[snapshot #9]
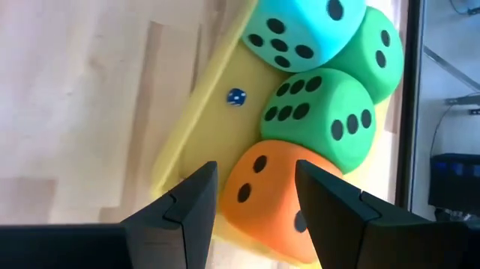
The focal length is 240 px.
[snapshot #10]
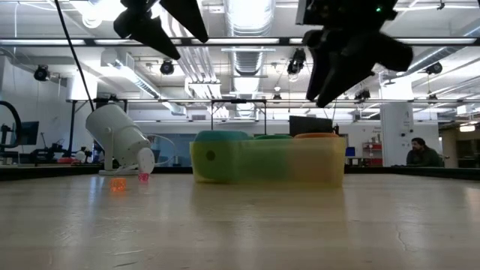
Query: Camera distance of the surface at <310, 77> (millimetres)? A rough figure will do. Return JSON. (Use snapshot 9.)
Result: {"result_mm": 222}
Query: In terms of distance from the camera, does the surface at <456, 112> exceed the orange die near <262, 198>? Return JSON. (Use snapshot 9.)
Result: {"result": true}
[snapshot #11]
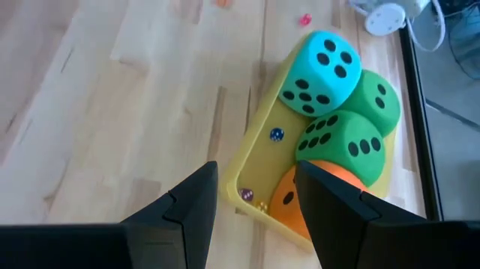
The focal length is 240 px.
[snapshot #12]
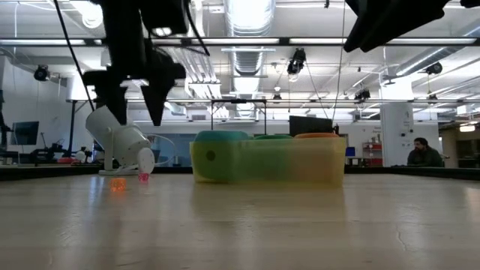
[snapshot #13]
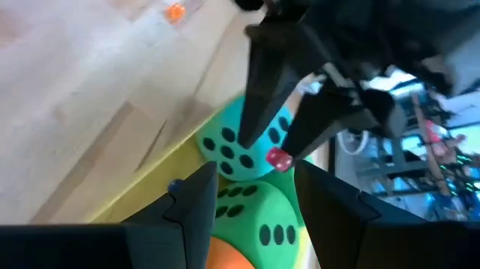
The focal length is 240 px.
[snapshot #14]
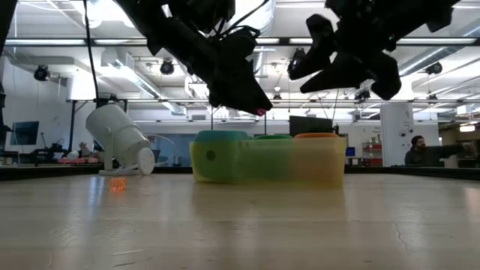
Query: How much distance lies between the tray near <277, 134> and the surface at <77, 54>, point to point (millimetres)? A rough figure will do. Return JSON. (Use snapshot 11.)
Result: {"result_mm": 249}
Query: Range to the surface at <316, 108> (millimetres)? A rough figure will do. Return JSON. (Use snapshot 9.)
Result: {"result_mm": 197}
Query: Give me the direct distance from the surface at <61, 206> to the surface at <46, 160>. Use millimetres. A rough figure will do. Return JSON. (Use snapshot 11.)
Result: {"result_mm": 44}
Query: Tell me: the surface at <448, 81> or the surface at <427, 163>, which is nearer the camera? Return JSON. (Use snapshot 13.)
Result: {"result": "surface at <448, 81>"}
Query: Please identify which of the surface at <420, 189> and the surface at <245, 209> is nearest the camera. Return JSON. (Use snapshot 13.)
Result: {"result": "surface at <245, 209>"}
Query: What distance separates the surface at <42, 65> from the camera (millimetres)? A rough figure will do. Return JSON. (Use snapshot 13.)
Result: {"result_mm": 193}
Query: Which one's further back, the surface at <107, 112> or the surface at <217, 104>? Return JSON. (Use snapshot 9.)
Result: {"result": "surface at <217, 104>"}
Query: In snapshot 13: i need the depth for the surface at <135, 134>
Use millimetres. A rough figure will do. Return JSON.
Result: {"result_mm": 235}
